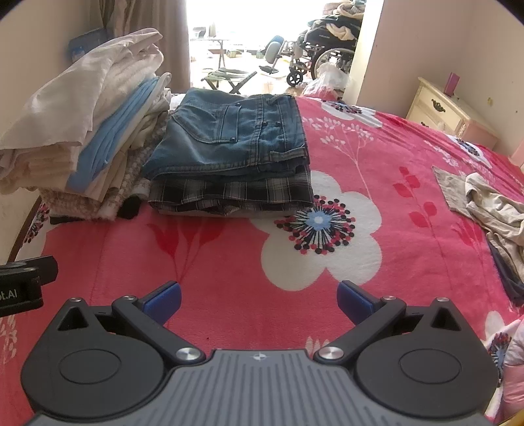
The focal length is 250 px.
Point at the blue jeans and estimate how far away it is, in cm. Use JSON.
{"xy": [221, 136], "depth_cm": 35.6}
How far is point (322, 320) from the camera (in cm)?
28.9
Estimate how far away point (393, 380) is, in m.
0.042
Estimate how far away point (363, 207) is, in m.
0.421
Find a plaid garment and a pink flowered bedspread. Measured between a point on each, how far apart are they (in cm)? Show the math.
Plaid garment: pixel (172, 194), depth ~ 33.6 cm
Pink flowered bedspread: pixel (259, 281), depth ~ 31.8 cm
Difference in the image plane ~ 17.3 cm
Depth difference = 33.6 - 31.8 = 1.8 cm
Straight-line distance = sqrt(difference in the image plane**2 + depth difference**2) = sqrt(17.3**2 + 1.8**2) = 17.4 cm
